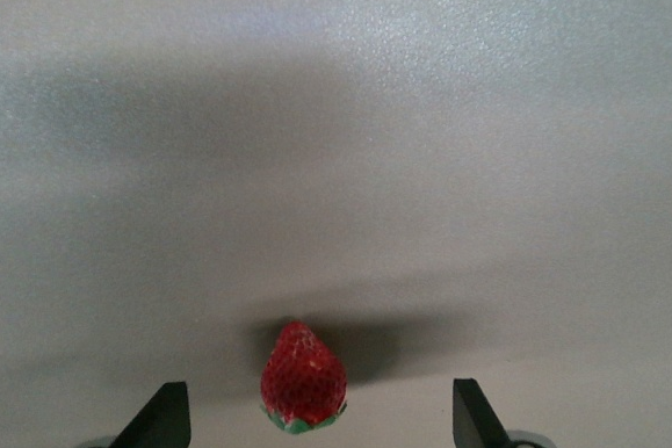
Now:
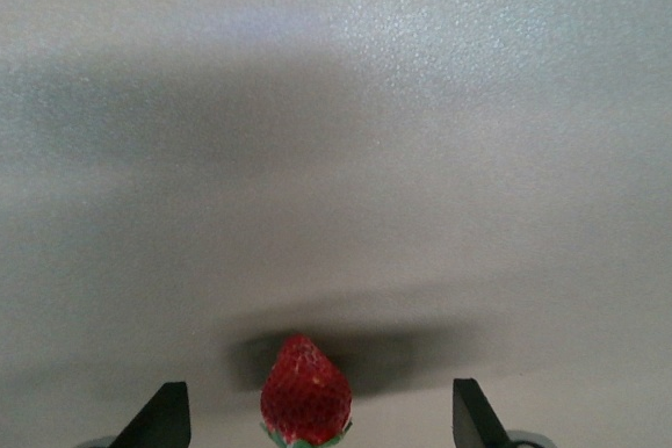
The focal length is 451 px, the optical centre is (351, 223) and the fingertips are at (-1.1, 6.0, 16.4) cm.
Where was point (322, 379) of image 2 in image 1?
[318, 363]
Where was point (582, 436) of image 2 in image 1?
[570, 421]
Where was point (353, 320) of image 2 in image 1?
[348, 308]
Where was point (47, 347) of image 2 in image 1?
[58, 334]
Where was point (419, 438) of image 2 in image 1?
[413, 420]
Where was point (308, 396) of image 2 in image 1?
[305, 378]
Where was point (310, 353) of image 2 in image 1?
[307, 338]
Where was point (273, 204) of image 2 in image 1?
[272, 198]
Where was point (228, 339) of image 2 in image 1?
[229, 326]
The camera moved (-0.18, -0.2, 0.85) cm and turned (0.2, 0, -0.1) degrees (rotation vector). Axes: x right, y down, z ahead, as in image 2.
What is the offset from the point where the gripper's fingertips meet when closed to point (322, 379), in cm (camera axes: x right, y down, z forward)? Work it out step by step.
Match in image 1: (318, 363)
Lens distortion: small
Corrected for the turn = (318, 363) rotated by (-0.2, 0, 0.1) degrees = (318, 365)
Parallax in y = 365 - 379 = -14 px
Pixels from centre = 365 - 223 = 142 px
Depth = (focal length * move down - pixels from centre * move ahead) / parallax = (451 * (-0.2) - 142 * 0.85) / (-14) = (-90.2 - 120.7) / (-14) = -210.9 / (-14) = 15.1 cm
Right of the camera = (x - centre x) * depth / focal length = (322 - 351) * 15.1 / 451 = -1.0 cm
Down from the camera = (y - centre y) * depth / focal length = (379 - 223) * 15.1 / 451 = 5.2 cm
From the fingertips = (right, down, depth) - fingertips = (-1.0, 5.2, 15.1) - (-1.1, 6.0, 16.4) = (0.1, -0.8, -1.3) cm
If I closed now, would that point be between the fingertips? yes
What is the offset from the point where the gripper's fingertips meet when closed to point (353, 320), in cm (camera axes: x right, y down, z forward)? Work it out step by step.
Match in image 1: (348, 308)
Lens distortion: small
Corrected for the turn = (348, 308) rotated by (-0.2, 0, 0.1) degrees = (348, 310)
Parallax in y = 310 - 320 = -10 px
Pixels from centre = 310 - 223 = 87 px
Depth = (focal length * move down - pixels from centre * move ahead) / parallax = (451 * (-0.2) - 87 * 0.85) / (-10) = (-90.2 - 73.95) / (-10) = -164.15 / (-10) = 16.4 cm
Right of the camera = (x - centre x) * depth / focal length = (353 - 351) * 16.4 / 451 = 0.1 cm
Down from the camera = (y - centre y) * depth / focal length = (320 - 223) * 16.4 / 451 = 3.5 cm
From the fingertips = (right, down, depth) - fingertips = (0.1, 3.5, 16.4) - (-1.1, 6.0, 16.4) = (1.2, -2.5, 0.0) cm
If I closed now, would that point be between the fingertips? no
